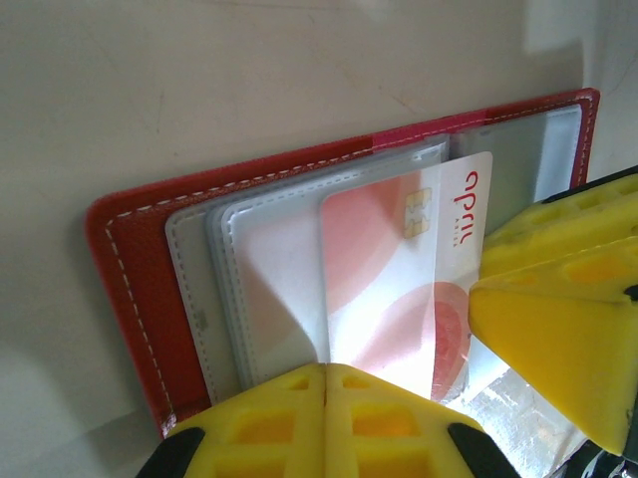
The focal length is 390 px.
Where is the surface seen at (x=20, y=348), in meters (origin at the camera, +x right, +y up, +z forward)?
(-0.049, -0.018, 0.063)

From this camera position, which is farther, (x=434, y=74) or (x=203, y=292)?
(x=434, y=74)

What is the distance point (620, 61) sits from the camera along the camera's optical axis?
0.139 meters

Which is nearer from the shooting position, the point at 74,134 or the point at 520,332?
the point at 74,134

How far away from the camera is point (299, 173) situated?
7.9 centimetres

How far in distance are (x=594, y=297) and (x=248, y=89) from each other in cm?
7.4

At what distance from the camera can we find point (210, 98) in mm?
67

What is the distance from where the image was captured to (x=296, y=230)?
76 mm

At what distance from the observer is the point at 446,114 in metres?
0.100

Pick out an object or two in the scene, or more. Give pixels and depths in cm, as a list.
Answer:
- whitish credit card [399, 269]: 9.5 cm

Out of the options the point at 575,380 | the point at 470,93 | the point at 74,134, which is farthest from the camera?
the point at 470,93

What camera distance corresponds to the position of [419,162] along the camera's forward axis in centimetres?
8.9

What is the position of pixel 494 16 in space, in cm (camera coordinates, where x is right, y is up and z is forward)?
(4.4, 5.6, 9.8)

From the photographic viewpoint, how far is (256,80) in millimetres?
71

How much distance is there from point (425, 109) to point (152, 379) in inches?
3.33

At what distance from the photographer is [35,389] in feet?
0.218

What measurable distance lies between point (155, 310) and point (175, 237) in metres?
0.014

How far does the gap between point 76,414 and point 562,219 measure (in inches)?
4.85
